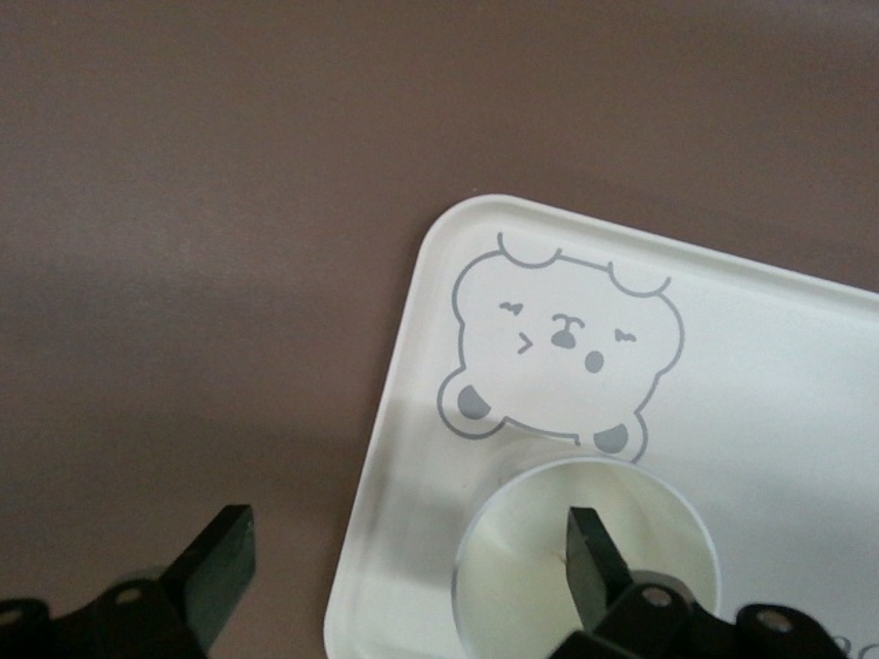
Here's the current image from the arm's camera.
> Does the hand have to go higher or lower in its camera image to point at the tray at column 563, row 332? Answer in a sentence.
Head up to aim at the tray.
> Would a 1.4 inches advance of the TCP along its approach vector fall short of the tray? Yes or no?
yes
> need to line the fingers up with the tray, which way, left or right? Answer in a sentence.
I'd say right.
